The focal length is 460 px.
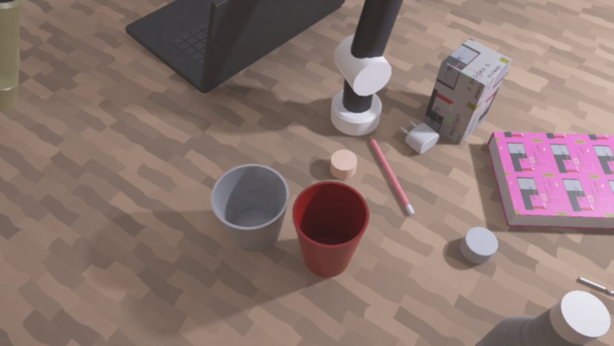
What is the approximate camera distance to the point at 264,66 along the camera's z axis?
0.776 meters

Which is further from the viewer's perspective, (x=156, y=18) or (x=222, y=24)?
(x=156, y=18)

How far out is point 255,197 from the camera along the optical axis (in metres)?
0.590

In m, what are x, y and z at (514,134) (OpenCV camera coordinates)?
(0.294, -0.054, 0.652)

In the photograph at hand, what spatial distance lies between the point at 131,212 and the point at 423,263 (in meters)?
0.381

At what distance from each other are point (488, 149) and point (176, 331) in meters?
0.488

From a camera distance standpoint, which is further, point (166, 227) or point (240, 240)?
point (166, 227)

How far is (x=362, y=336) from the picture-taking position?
1.692ft

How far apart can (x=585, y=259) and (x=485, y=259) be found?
0.130 m

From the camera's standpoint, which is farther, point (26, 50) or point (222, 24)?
point (26, 50)

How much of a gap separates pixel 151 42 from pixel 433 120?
0.489 meters

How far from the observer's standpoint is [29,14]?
85.5 centimetres

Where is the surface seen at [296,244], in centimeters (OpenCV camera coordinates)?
(-1.3, 9.0, 58.2)

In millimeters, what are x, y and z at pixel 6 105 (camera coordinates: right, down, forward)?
(-272, -61, 417)

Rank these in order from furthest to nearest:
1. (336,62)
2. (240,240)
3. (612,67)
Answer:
(612,67)
(336,62)
(240,240)

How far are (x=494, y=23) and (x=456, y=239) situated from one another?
1.543 ft

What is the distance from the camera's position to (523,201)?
23.09 inches

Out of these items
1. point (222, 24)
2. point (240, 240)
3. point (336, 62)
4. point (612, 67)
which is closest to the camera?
point (240, 240)

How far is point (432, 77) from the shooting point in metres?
0.763

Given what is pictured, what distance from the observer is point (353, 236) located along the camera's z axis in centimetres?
54.0

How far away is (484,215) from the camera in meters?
0.609

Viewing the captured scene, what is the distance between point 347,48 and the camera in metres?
0.607

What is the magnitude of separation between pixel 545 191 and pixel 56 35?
831 mm
